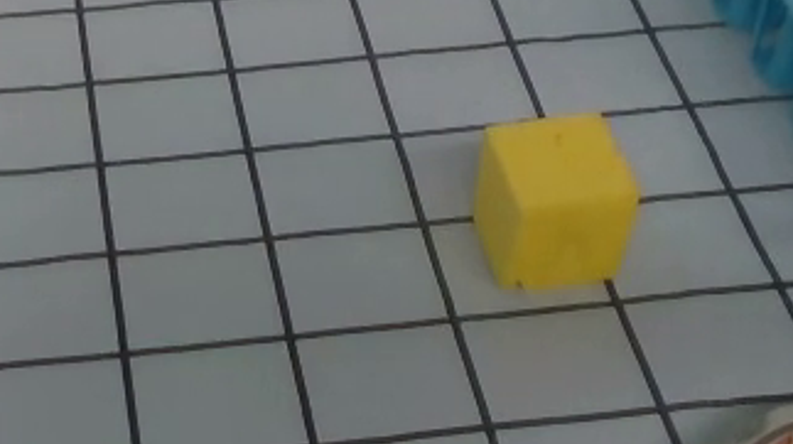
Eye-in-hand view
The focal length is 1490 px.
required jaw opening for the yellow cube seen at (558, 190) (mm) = 53
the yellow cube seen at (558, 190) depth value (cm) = 44.9
